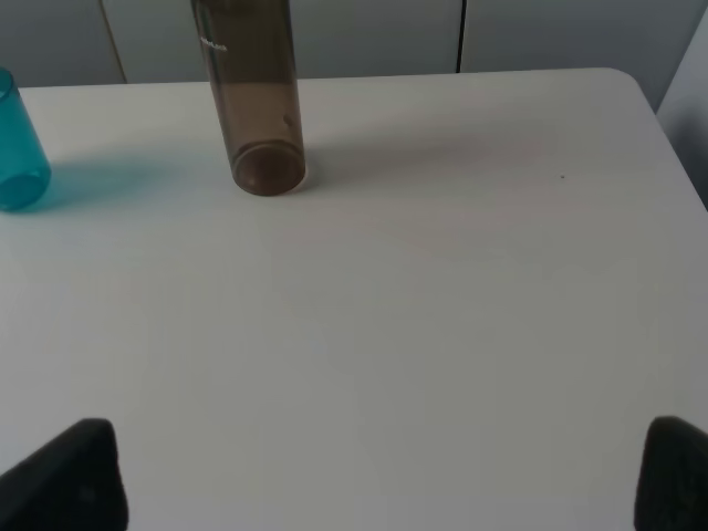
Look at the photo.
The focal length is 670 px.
- Is the spot at pixel (x=467, y=43) nearer to the camera than the spot at pixel (x=247, y=449), or the other way round?
- The spot at pixel (x=247, y=449).
- Tell me the distance between the camera and the spot at pixel (x=522, y=217). A rough figure will do.
- 53cm.
- Please give distance of the spot at pixel (x=477, y=375) from the spot at pixel (x=96, y=115). A rough figure will do.
- 42cm.
- The spot at pixel (x=477, y=375) — depth? A rough figure will do.
- 43cm.
- Is the spot at pixel (x=96, y=115) at less than 100cm from the camera? Yes or no?
- Yes.
- What depth would a depth sensor at the camera report for the spot at pixel (x=685, y=120)? A rough figure will do.
- 78cm.
- What's the z-distance of the spot at pixel (x=254, y=445) from the camera? A rough figure will do.
- 40cm.
